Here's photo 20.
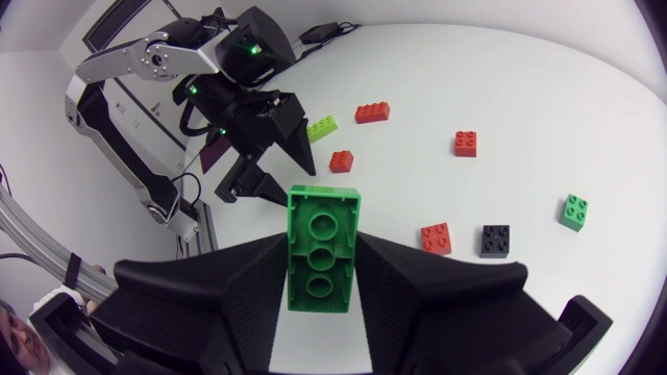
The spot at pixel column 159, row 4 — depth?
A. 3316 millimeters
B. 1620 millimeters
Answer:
B
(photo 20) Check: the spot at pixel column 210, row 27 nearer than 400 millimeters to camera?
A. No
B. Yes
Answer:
B
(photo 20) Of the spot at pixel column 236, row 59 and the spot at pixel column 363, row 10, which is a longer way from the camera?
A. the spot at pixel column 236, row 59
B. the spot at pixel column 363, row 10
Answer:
B
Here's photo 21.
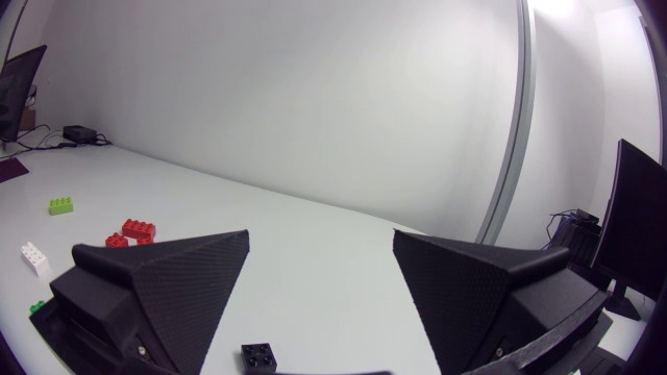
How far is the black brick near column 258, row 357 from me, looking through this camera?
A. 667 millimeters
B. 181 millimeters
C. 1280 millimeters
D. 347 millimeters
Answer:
B
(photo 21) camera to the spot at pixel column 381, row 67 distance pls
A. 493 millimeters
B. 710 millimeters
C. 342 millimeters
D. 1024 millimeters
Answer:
B
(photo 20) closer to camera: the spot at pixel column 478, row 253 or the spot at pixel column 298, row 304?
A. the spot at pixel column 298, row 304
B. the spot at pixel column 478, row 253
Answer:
A
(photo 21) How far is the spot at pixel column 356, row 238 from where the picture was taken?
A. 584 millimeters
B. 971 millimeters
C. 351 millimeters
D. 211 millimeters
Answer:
A
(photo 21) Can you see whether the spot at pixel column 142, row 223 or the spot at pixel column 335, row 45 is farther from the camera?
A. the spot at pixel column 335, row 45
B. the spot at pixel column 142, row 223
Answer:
A
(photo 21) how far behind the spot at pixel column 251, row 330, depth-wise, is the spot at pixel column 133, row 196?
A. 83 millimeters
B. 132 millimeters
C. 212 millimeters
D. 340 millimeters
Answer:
C
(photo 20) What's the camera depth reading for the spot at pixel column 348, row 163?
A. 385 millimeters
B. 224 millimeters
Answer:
A
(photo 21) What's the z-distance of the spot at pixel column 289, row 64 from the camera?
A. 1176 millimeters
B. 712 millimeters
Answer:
B
